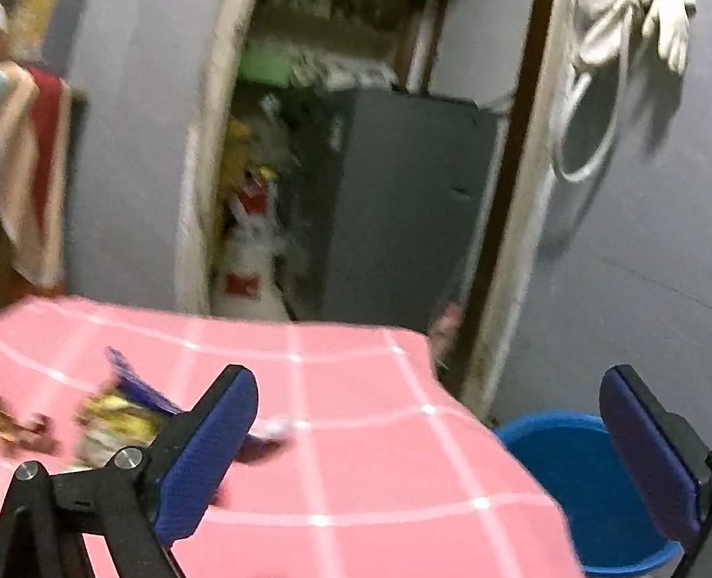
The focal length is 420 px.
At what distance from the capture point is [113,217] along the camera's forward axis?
25.39 inches

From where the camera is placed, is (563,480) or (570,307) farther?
(570,307)

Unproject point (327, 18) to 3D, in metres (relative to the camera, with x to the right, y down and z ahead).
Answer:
(-0.183, -1.279, 1.694)

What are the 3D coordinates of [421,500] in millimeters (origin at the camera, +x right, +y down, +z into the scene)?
(39, 144, 254)

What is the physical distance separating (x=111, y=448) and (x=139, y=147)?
0.569 m

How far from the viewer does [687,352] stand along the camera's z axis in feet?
1.972

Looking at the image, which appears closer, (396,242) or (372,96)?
(372,96)

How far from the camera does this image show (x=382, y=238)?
3.978 ft

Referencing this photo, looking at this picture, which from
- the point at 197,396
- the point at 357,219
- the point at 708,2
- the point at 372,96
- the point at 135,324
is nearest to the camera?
the point at 197,396

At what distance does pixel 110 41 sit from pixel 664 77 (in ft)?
3.532

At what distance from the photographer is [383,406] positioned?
353 mm

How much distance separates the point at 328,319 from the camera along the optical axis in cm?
126.0

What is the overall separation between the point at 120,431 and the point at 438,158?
1.138 metres

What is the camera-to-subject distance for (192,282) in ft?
2.450

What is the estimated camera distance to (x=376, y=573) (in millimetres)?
198

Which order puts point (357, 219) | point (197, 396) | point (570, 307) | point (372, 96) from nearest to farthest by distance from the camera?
point (197, 396), point (570, 307), point (372, 96), point (357, 219)

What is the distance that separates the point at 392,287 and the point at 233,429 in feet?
3.925

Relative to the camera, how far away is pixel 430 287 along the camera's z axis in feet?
4.375

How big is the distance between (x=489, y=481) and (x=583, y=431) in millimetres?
300

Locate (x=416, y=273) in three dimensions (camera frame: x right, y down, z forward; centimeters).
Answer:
(19.0, -5.0, 129.7)

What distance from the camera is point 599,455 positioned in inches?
18.63

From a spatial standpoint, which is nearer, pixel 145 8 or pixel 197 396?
pixel 197 396

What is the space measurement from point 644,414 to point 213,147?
0.733m
